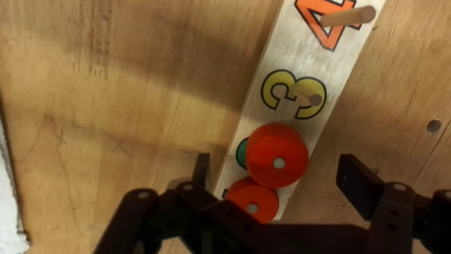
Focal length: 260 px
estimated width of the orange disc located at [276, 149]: 4 cm
